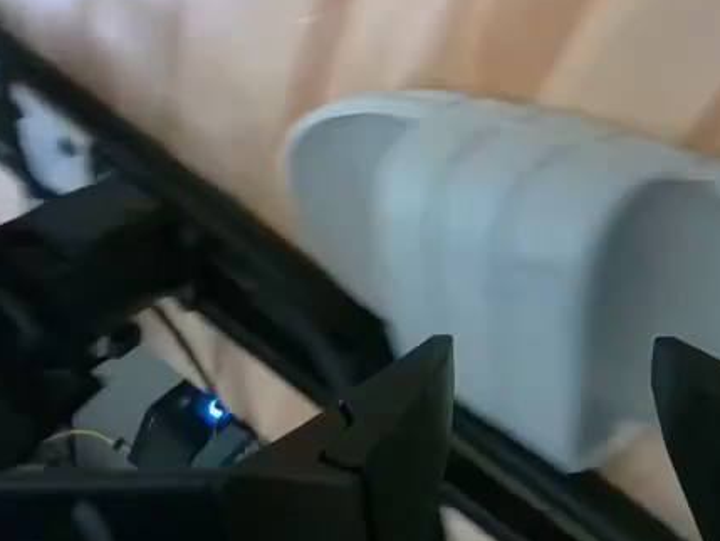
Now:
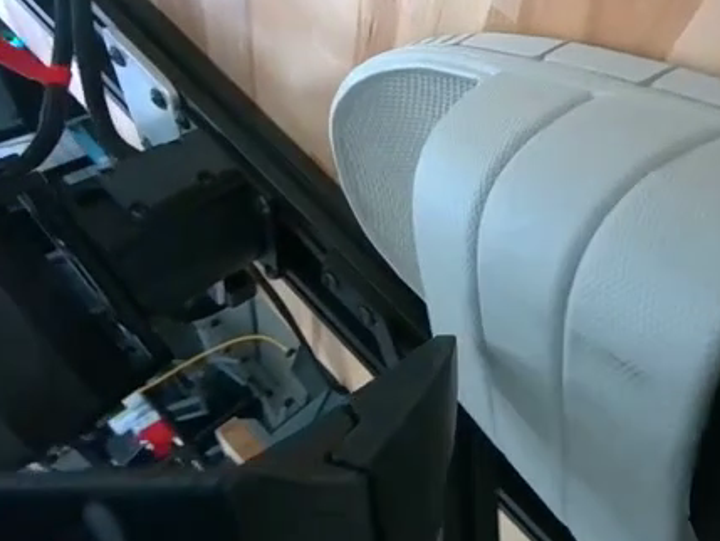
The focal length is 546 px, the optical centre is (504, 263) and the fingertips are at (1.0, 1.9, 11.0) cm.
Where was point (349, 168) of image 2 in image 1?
[304, 195]
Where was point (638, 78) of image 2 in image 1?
[521, 116]
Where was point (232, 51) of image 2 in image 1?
[146, 107]
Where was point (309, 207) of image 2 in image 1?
[237, 238]
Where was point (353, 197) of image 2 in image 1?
[303, 220]
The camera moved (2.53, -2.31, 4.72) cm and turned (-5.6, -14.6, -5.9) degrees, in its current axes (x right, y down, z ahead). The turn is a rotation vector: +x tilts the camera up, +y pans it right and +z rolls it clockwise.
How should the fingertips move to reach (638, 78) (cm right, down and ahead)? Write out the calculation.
Same point in image 1: (521, 116)
Lens distortion: small
With the camera's turn undone = (521, 116) rotated by (5.6, 14.6, 5.9) degrees = (687, 59)
Shift in x = 687 - 638 = 49 px
Pixels from centre = 687 - 504 = 183 px
Depth = (focal length * move right - pixels from centre * move ahead) / shift = (546 * 2.53 - 183 * 4.72) / 49 = (1381.38 - 863.76) / 49 = 517.62 / 49 = 10.6 cm
Right of the camera = (x - centre x) * depth / focal length = (638 - 504) * 10.6 / 546 = 2.6 cm
Down from the camera = (y - centre y) * depth / focal length = (78 - 263) * 10.6 / 546 = -3.6 cm
From the fingertips = (right, down, depth) - fingertips = (2.6, -3.6, 10.6) - (1.0, 1.9, 11.0) = (1.6, -5.5, -0.4) cm
Would closing now pinch that exact spot? no
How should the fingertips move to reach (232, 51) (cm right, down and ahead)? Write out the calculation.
Same point in image 1: (146, 107)
Lens distortion: small
With the camera's turn undone = (146, 107) rotated by (5.6, 14.6, 5.9) degrees = (329, 43)
Shift in x = 329 - 232 = 97 px
Pixels from centre = 329 - 504 = -175 px
Depth = (focal length * move right - pixels from centre * move ahead) / shift = (546 * 2.53 - (-175) * 4.72) / 97 = (1381.38 - (-826)) / 97 = 2207.38 / 97 = 22.8 cm
Right of the camera: about -11.5 cm
Down from the camera: about -9.0 cm
From the fingertips = (right, down, depth) - fingertips = (-11.5, -9.0, 22.8) - (1.0, 1.9, 11.0) = (-12.5, -10.9, 11.8) cm
Would closing now pinch that exact spot? no
